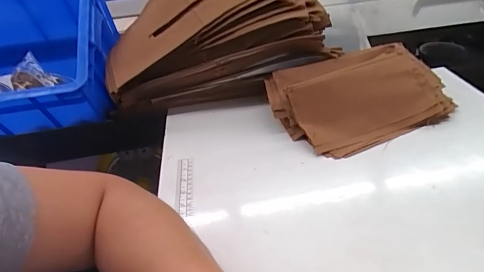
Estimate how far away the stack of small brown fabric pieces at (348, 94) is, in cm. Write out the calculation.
Endpoints: (280, 122), (440, 80)
Real size ≈ 26.1 cm
Apparent size = √((440 - 280)² + (122 - 80)²) = 165 px
Focal length ≈ 340 px
Depth = focal length × real size / apparent size = 340 × 26.1 / 165 = 53.8 cm
